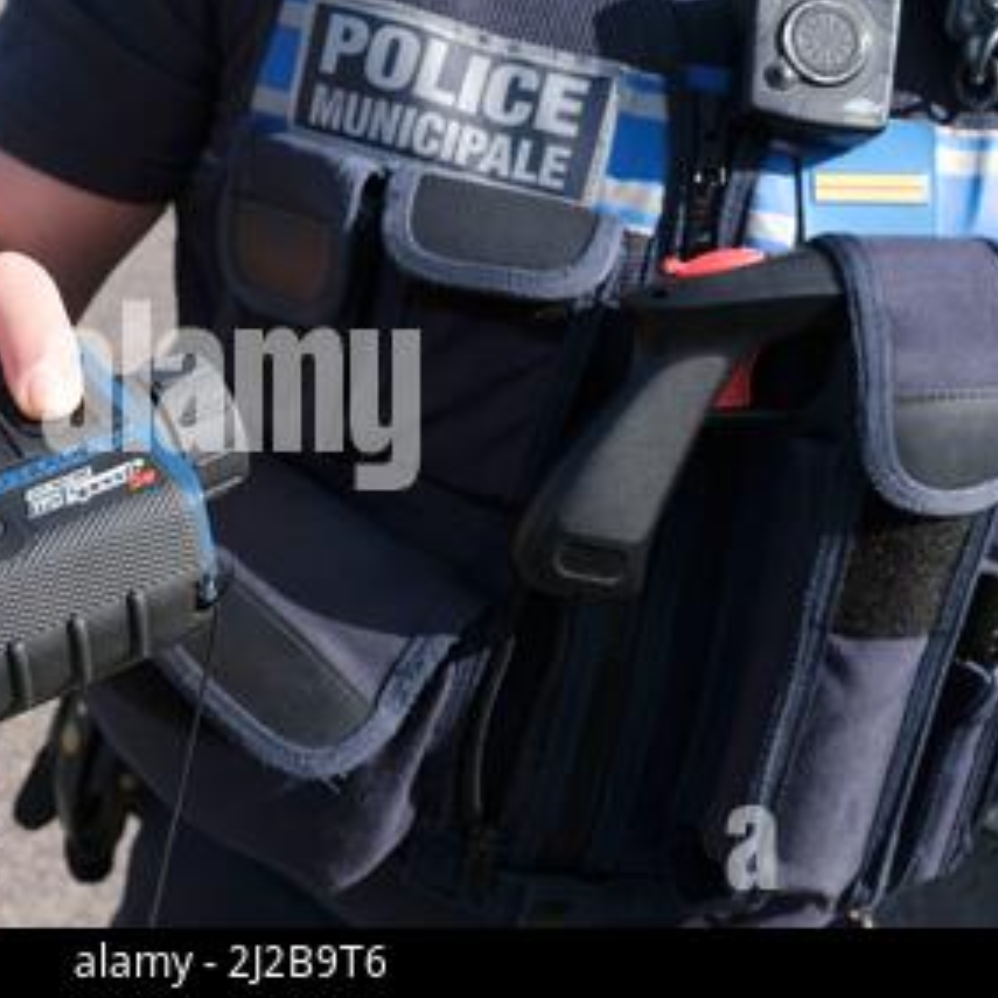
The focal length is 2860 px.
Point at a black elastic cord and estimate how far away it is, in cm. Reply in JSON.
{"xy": [183, 772], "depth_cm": 106.5}
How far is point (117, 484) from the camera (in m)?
0.892
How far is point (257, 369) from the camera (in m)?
1.027
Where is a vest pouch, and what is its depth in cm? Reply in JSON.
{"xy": [306, 684], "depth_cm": 101.9}
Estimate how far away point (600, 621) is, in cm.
98.6
